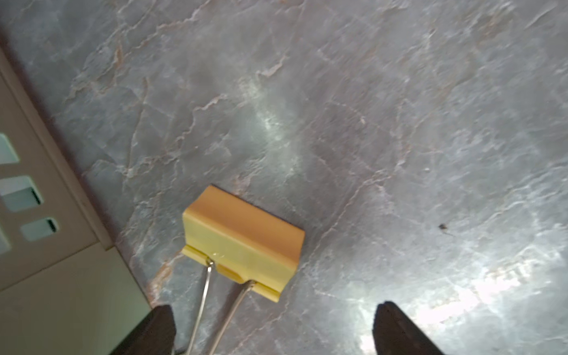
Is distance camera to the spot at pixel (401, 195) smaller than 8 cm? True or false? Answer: false
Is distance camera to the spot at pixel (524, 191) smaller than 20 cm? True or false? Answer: true
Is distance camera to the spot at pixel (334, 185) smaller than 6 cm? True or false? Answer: false
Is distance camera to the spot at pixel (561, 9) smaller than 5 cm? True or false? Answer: false
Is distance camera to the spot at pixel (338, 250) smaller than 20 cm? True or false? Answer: true
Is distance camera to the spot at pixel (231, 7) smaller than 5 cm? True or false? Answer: false
